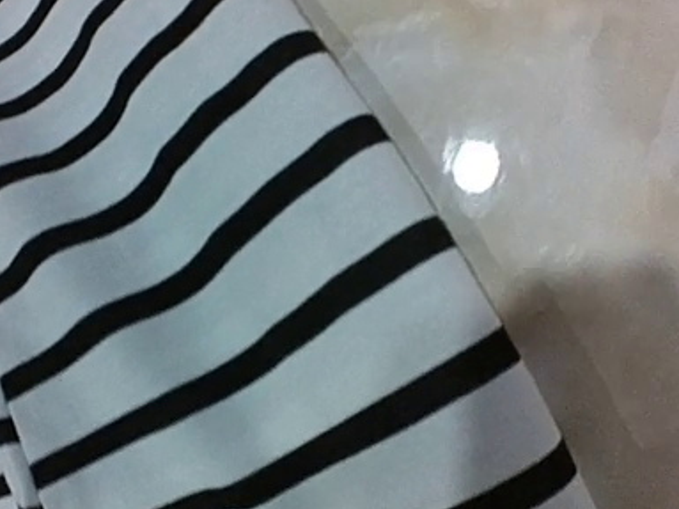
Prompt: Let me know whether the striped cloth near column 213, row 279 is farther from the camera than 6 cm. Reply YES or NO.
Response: YES

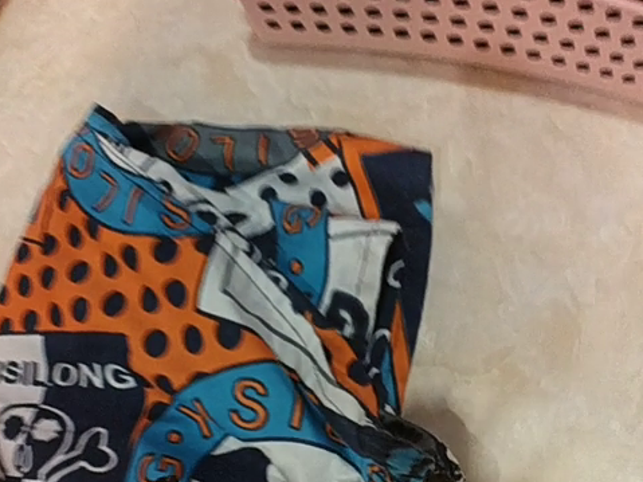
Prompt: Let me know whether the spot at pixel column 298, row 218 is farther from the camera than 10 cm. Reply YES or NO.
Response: YES

